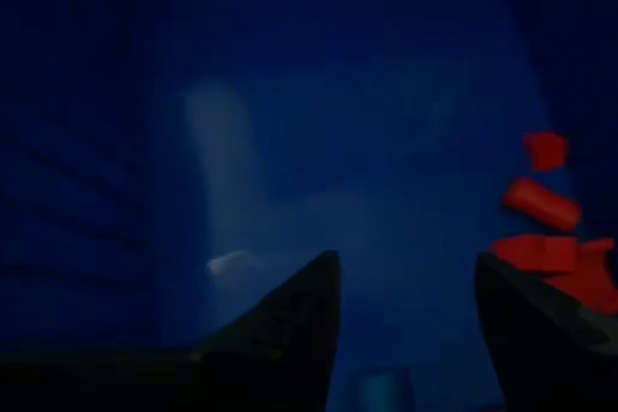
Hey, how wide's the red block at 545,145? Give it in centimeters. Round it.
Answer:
4 centimeters.
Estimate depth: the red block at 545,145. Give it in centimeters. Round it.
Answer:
38 centimeters.
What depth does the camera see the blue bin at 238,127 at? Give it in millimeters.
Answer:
364 millimeters.
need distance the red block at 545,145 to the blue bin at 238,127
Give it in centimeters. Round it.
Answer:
30 centimeters.
